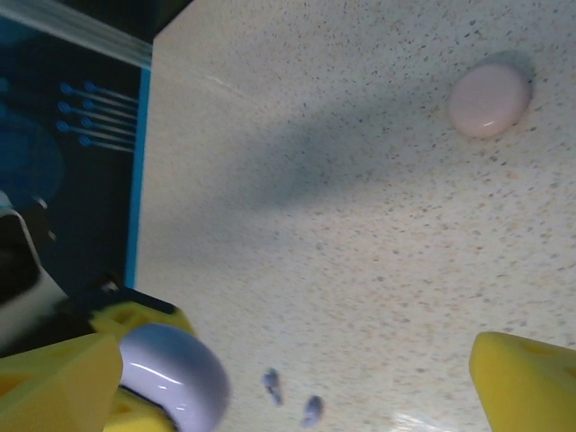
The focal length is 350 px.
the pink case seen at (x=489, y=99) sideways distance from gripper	5.0 inches right
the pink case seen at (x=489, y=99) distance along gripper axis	6.7 inches
